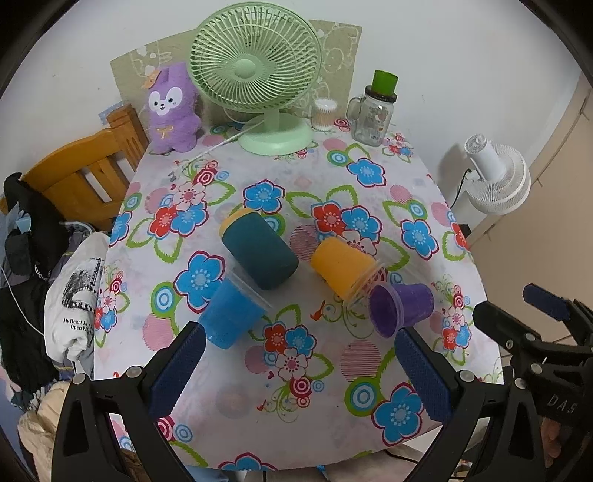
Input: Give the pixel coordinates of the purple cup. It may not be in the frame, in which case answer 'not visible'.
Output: <402, 307>
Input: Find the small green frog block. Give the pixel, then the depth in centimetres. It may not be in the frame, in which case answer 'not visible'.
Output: not visible
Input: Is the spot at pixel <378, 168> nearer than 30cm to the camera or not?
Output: No.
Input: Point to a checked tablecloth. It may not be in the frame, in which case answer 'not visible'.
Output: not visible
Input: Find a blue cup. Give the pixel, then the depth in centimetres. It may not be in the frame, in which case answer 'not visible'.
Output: <232, 314>, 24.2cm
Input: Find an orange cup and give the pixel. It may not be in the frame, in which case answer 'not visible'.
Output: <343, 267>
